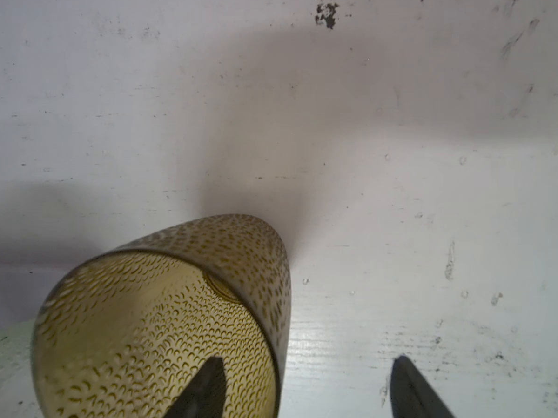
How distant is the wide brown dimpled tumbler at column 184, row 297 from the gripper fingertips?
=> 3.7 inches
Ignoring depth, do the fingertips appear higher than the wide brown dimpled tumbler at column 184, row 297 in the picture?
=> no
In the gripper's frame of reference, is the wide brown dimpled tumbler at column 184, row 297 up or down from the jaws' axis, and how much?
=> down 1.2 inches
